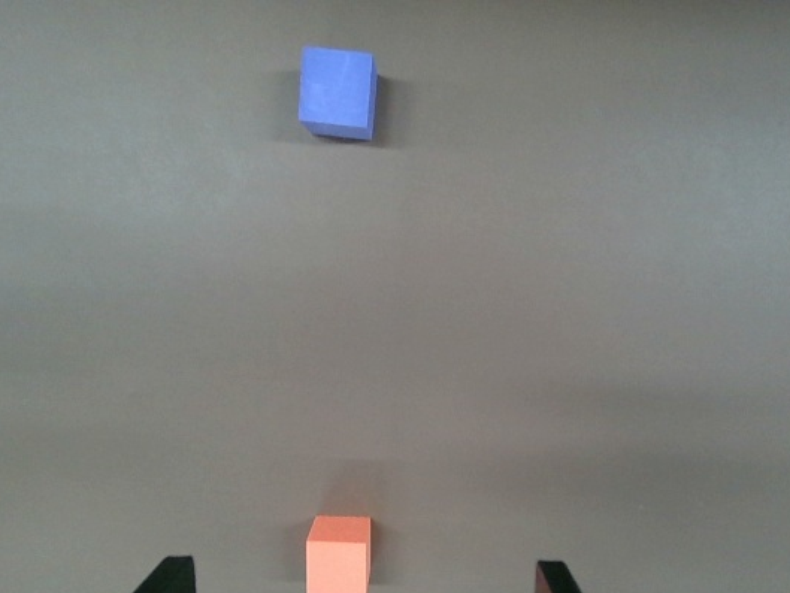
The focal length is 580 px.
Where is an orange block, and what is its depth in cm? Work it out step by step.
Position in the image: (338, 556)
Endpoints: (305, 557), (371, 557)
Span in pixels = 371 − 305 = 66 px
Real span ≈ 6.6 cm
Distance from the camera = focal length × real span ÷ span in pixels = 580 × 6.6 ÷ 66 = 58.0 cm
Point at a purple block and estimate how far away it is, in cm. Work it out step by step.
Position in the image: (338, 91)
Endpoints: (299, 90), (377, 97)
Span in pixels = √((377 − 299)² + (97 − 90)²) = 78 px
Real span ≈ 6.6 cm
Distance from the camera = focal length × real span ÷ span in pixels = 580 × 6.6 ÷ 78 = 49.1 cm
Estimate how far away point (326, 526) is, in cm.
61.2
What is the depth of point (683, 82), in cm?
54.2
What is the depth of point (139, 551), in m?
0.640
